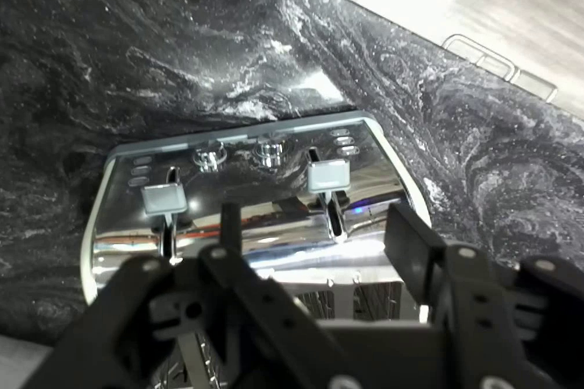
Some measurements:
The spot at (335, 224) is 147 millimeters above the countertop.
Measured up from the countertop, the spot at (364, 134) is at 51 millimeters.
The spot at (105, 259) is 155 millimeters above the countertop.
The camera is 393 millimeters above the countertop.
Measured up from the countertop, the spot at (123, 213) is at 118 millimeters.
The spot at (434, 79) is 0 millimeters above the countertop.
